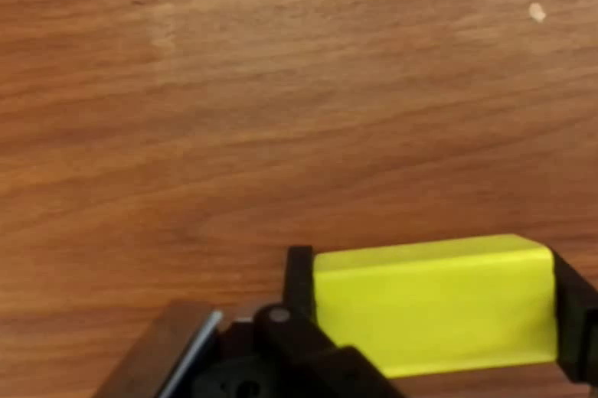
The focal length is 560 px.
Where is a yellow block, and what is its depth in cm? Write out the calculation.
Pixel: (453, 314)
Opposite edges: (430, 242), (443, 373)
Apparent span = sqrt((443 - 430)^2 + (373 - 242)^2) = 132 px
True span: about 3.6 cm
Distance from the camera = focal length * true span / apparent span = 560 * 3.6 / 132 = 15.3 cm
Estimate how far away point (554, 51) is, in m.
0.176
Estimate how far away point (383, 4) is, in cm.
17.6
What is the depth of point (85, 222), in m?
0.189
